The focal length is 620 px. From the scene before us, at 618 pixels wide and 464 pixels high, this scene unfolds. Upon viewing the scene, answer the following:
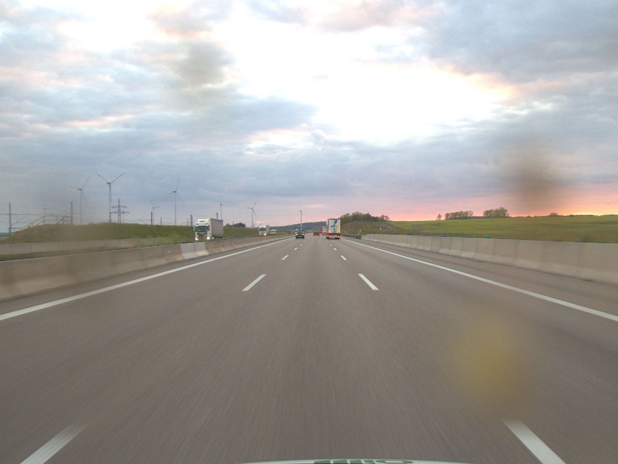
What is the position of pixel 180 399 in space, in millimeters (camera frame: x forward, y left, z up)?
(5817, 1183, -1476)

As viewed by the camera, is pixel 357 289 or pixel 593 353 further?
pixel 357 289

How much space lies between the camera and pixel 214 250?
136ft

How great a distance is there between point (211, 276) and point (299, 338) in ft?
44.2

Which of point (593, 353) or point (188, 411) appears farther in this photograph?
point (593, 353)

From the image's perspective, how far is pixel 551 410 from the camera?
540cm

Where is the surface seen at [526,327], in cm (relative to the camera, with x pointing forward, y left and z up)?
(1007, -355, -148)

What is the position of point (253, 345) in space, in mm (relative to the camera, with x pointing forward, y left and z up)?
(8662, 770, -1499)

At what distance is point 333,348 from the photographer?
8.42m

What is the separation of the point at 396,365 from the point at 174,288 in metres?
11.2

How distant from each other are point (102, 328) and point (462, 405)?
21.8 feet

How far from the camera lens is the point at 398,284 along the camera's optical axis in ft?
61.1

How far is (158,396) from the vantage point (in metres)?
5.98

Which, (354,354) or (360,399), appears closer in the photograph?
(360,399)

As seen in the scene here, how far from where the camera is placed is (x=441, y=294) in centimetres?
1551

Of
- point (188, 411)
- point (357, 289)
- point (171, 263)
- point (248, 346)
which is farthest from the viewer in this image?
point (171, 263)

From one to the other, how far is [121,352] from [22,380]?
1.59 m

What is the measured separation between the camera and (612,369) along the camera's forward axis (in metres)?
7.05

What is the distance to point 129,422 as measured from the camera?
5192mm

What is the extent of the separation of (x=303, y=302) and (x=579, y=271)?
38.9ft

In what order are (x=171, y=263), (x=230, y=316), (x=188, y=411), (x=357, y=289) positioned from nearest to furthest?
(x=188, y=411) < (x=230, y=316) < (x=357, y=289) < (x=171, y=263)

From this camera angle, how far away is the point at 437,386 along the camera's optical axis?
6294 millimetres

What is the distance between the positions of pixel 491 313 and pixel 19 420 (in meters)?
8.94
